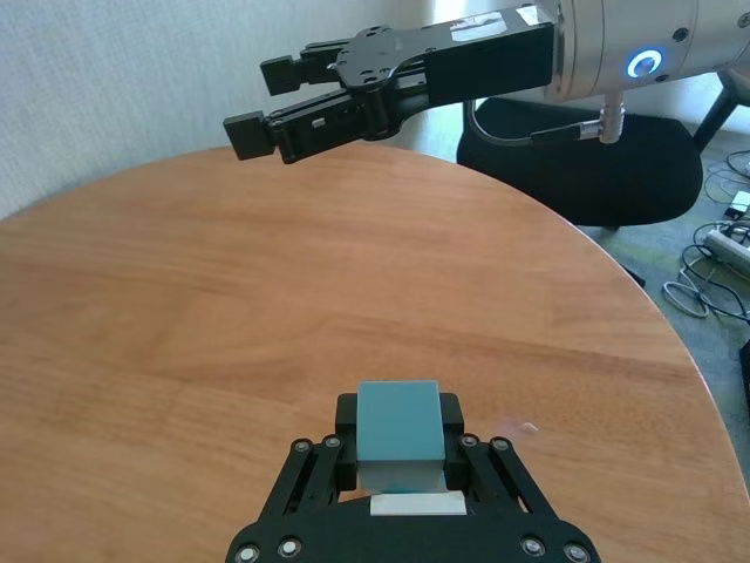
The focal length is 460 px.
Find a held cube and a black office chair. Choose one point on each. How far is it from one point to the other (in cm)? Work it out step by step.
Held cube: pixel (401, 428), depth ≈ 15.3 cm
Black office chair: pixel (586, 175), depth ≈ 95.2 cm
Offset in the image plane ≈ 52.1 cm
Depth offset = 95.2 - 15.3 = 79.9 cm
Total distance = √(offset in the image plane² + depth offset²) = √(52.1² + 79.9²) = 95.4 cm
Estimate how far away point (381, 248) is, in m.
0.368
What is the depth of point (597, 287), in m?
0.327
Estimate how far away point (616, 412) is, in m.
0.261
